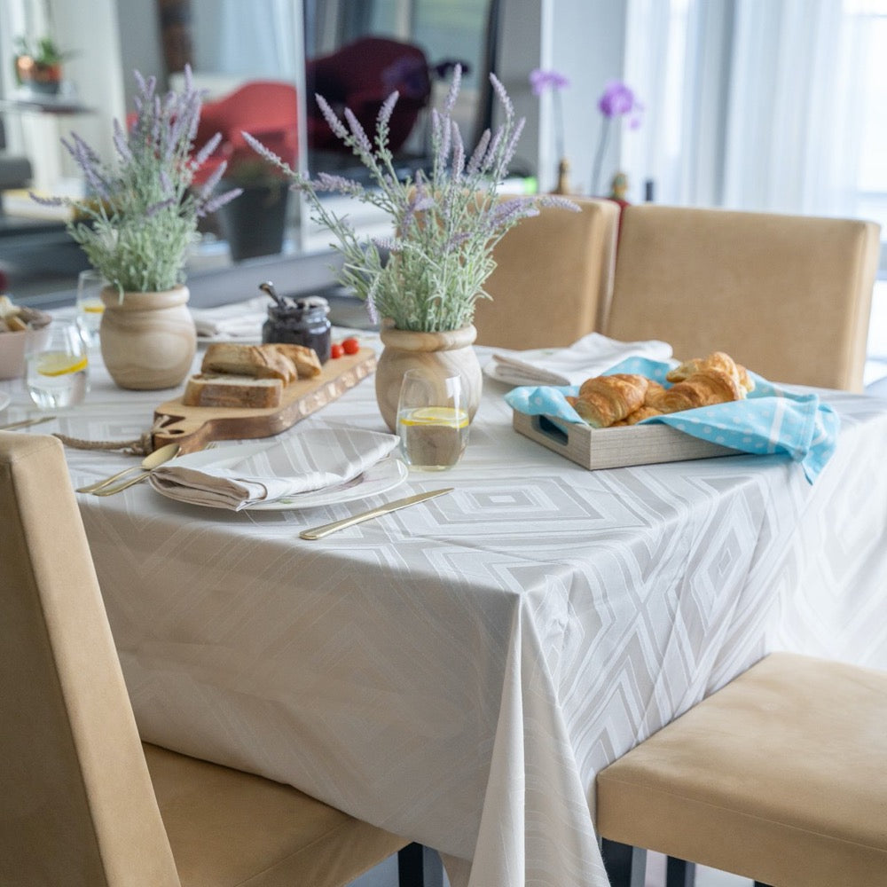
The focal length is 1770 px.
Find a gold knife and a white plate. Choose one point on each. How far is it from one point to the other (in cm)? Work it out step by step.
Gold knife: pixel (370, 515), depth: about 172.6 cm
White plate: pixel (311, 499), depth: about 174.6 cm
Gap in the image plane: about 6.0 cm
Depth gap = 174.6 - 172.6 = 2.0 cm
Straight-line distance = sqrt(gap in the image plane^2 + depth gap^2) = sqrt(6.0^2 + 2.0^2) = 6.3 cm
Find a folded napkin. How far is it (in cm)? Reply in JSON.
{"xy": [723, 421], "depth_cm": 188.2}
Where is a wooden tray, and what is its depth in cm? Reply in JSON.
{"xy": [616, 443], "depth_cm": 187.1}
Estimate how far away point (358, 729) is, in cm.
164.5
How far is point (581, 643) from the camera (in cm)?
162.2
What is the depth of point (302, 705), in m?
1.67
